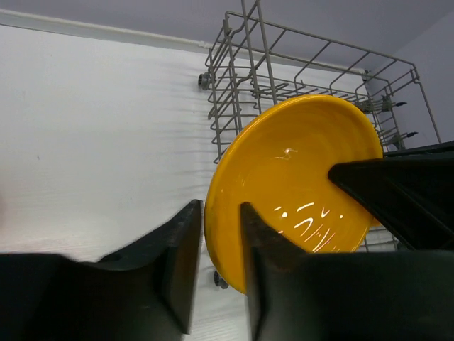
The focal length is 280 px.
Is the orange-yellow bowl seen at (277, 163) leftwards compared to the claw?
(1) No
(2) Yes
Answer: 1
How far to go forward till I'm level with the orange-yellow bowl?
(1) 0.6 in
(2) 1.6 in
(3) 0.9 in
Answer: 2
